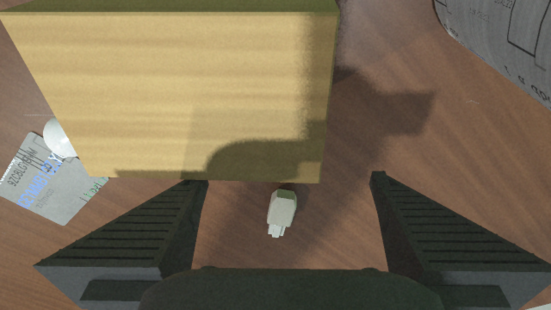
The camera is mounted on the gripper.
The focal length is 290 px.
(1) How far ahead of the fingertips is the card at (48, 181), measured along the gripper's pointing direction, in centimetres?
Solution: Roughly 6.2 cm.
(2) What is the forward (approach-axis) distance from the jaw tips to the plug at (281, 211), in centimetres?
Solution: Roughly 4.6 cm.
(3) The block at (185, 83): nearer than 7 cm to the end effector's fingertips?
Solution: Yes.
